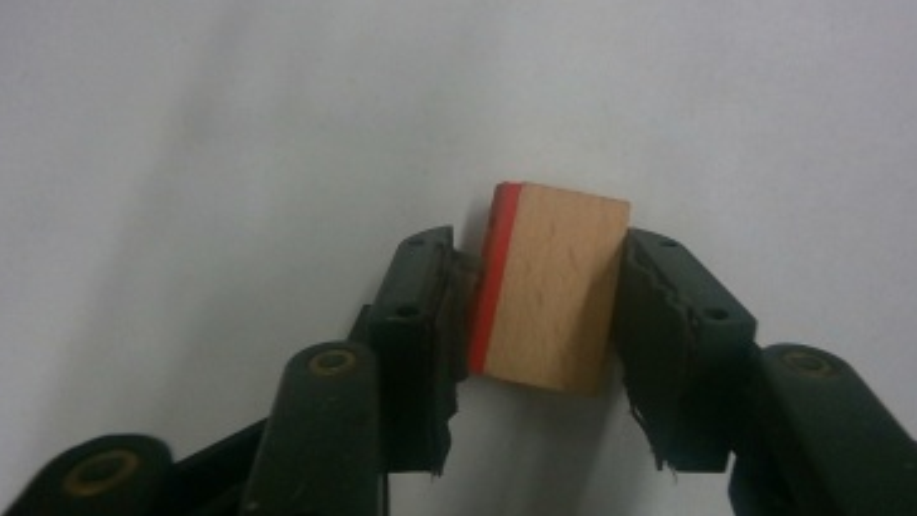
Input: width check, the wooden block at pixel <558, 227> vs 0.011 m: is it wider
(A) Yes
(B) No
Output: A
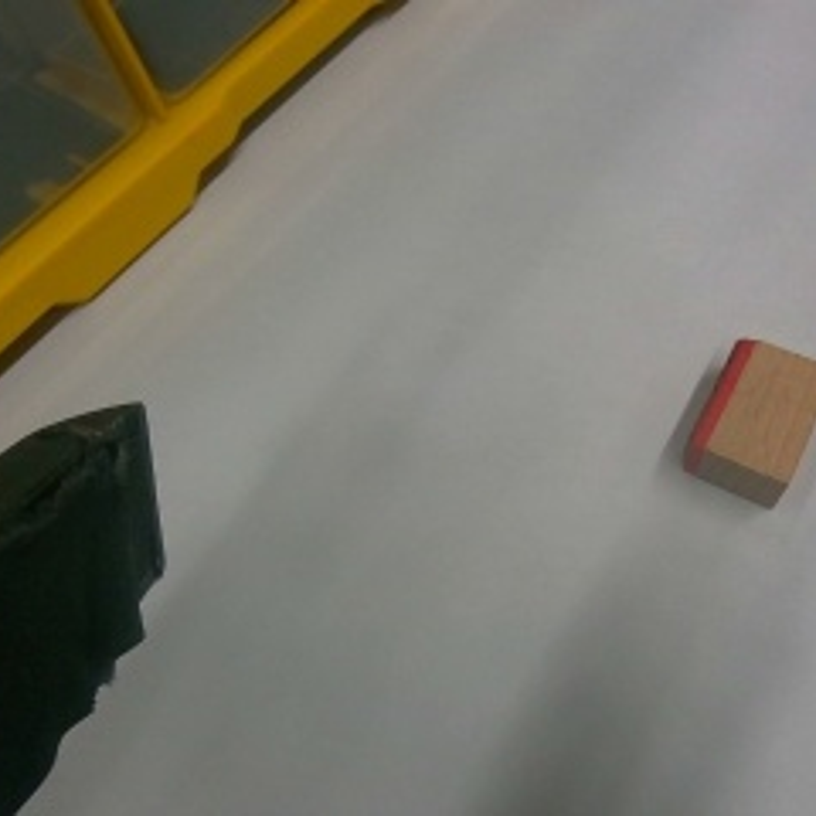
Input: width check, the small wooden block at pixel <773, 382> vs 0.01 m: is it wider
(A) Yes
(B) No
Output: A
